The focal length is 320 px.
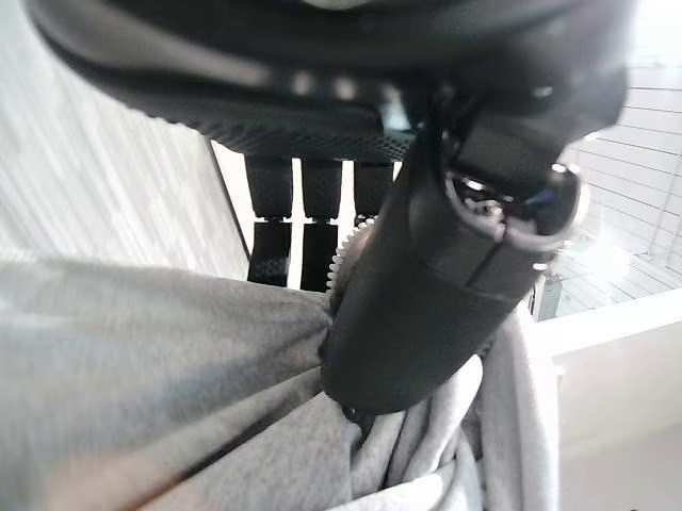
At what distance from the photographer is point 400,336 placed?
0.248ft

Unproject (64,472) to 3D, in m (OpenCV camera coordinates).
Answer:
(-0.085, 0.060, 0.093)

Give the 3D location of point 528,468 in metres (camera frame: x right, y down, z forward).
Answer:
(0.047, 0.056, 0.089)

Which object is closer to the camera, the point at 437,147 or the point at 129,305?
the point at 437,147

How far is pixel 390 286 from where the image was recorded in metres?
0.070

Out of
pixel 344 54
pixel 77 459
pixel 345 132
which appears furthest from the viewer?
pixel 77 459

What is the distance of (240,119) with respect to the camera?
0.203 feet

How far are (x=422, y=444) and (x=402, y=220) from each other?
0.062 metres

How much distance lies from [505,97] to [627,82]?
1.8 centimetres

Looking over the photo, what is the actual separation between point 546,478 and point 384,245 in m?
0.081

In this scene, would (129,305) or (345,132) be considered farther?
(129,305)

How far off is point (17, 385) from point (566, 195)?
0.155 metres

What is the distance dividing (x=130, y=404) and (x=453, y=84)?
0.125m

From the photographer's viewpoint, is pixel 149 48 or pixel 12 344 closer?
pixel 149 48

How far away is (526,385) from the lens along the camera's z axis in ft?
0.304

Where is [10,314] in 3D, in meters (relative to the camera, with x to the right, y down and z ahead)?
(-0.115, 0.016, 0.105)

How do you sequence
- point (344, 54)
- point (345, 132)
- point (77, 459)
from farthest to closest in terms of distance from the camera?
point (77, 459)
point (345, 132)
point (344, 54)

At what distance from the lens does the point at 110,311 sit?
112 millimetres

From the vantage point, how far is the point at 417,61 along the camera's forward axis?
0.047 meters

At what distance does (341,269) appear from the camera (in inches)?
3.58

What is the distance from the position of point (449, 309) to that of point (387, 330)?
16 millimetres

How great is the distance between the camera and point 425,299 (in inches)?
2.65

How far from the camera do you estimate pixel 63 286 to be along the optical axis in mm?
112
